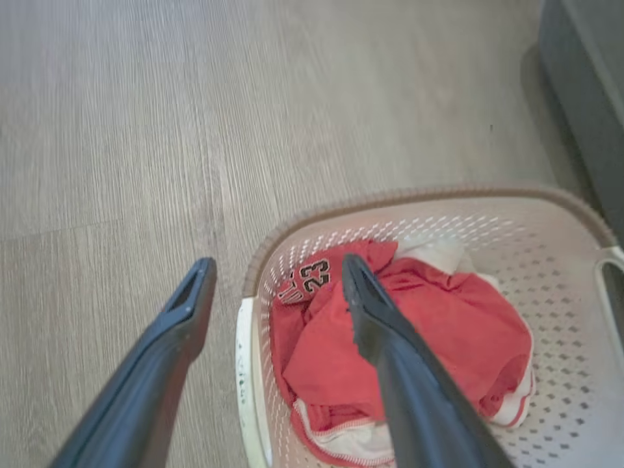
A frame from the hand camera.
Give me the direct distance from pixel x=186, y=441 to pixel x=472, y=327. Measure in cm.
Answer: About 31.6 cm.
Looking at this photo, what's the depth of pixel x=367, y=43, in cm?
Answer: 47.5 cm.
Pixel x=149, y=22 and pixel x=493, y=367: which of them is farther from the lens?
Answer: Pixel x=149, y=22, I'd say.
What is the depth value of pixel x=121, y=190, in cm?
Answer: Close to 38.3 cm.
So how far away from us is pixel x=186, y=441 in this picture, in cm?
Answer: 32.5 cm, roughly.
